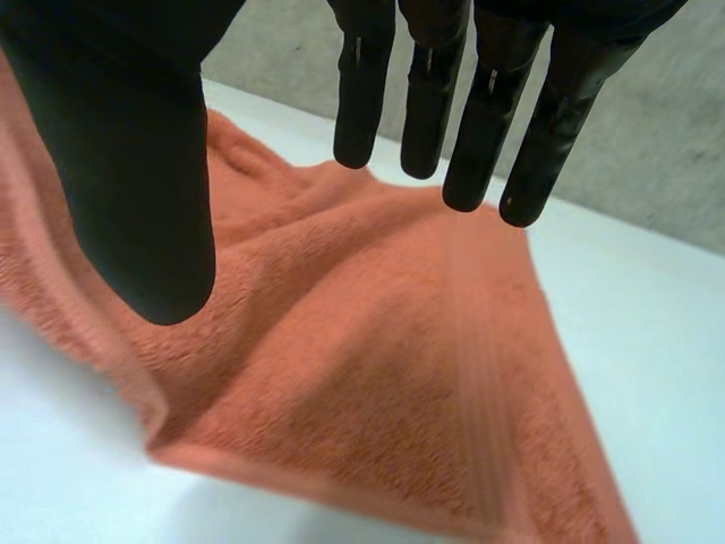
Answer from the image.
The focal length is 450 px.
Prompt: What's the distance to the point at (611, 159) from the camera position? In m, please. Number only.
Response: 0.605

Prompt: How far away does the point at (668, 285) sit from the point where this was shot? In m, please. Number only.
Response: 0.499

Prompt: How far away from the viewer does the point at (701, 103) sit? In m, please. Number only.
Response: 0.541

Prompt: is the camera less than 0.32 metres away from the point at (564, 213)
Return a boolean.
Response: false

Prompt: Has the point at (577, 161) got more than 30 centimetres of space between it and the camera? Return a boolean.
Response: true

